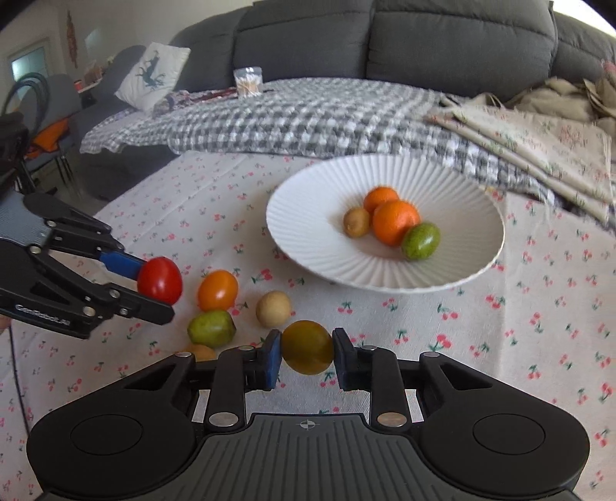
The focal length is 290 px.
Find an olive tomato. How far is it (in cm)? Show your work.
Position in the image: (306, 347)
Edges: (307, 320), (307, 375)
Apparent span = 375 - 320 = 55 px
Real span ≈ 2.6 cm
Distance from the camera = focal length * real span / apparent span = 290 * 2.6 / 55 = 13.7 cm
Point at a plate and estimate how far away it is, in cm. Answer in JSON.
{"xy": [308, 231], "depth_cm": 25.1}
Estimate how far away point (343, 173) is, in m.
0.311
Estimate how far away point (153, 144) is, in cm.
61.2
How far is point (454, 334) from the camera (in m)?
0.183
